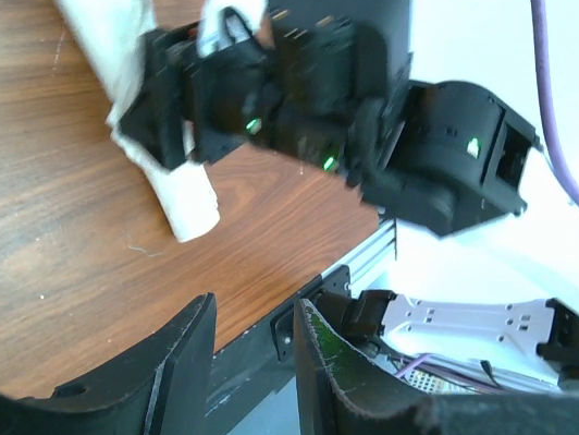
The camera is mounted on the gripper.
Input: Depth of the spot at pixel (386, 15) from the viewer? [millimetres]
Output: 192 mm
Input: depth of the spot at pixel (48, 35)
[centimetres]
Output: 31.2 cm
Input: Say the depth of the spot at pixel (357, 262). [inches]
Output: 29.8 in
